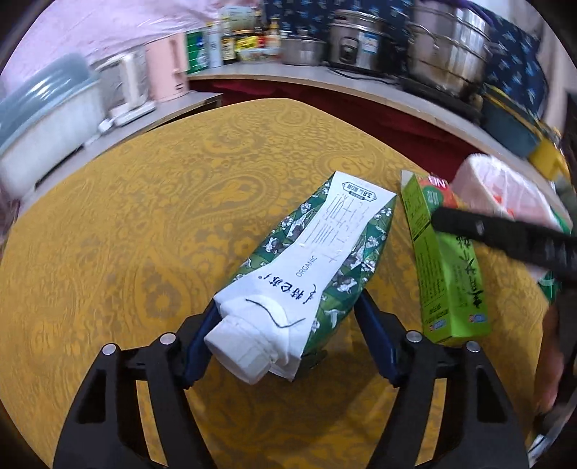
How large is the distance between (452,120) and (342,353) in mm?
544

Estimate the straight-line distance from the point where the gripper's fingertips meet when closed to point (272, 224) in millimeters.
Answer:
60

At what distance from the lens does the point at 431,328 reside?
108mm

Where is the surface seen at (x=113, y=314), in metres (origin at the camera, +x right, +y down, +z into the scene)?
(-0.127, 0.058, 0.115)

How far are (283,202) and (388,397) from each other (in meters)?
0.17

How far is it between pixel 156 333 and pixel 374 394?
136 mm

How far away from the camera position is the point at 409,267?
5.80 inches

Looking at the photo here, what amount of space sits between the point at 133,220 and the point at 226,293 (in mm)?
151

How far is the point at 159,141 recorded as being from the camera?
28.2 cm

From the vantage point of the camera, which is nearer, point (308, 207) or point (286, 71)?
point (308, 207)

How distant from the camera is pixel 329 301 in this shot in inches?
3.42

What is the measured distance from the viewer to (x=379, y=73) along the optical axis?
0.61 meters

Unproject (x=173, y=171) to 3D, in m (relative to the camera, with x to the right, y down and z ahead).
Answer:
(-0.132, -0.071, 0.221)

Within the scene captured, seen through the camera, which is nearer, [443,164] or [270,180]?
[270,180]

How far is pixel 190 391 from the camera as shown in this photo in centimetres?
9.2

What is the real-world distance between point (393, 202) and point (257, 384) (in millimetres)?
131

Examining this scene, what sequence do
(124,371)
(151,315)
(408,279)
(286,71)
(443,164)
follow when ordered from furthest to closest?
1. (286,71)
2. (443,164)
3. (408,279)
4. (151,315)
5. (124,371)

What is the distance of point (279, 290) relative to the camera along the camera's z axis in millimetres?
88

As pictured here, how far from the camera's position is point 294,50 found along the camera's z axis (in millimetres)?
607

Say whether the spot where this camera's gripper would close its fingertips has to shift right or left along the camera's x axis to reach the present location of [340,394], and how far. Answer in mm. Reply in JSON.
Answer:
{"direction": "right", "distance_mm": 28}

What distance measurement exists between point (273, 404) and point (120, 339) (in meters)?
0.11

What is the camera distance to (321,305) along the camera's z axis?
0.280 feet

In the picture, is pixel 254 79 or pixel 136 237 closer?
pixel 136 237

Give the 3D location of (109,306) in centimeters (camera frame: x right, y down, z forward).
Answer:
(-13.4, 5.4, 11.8)

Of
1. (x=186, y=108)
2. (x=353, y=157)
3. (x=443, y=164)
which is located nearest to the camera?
(x=353, y=157)

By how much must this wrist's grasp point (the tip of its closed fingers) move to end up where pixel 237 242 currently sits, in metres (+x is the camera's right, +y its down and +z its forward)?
(-0.038, -0.029, 0.028)

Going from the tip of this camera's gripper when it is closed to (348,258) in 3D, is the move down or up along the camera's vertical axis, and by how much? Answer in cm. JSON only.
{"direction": "up", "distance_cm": 2.4}
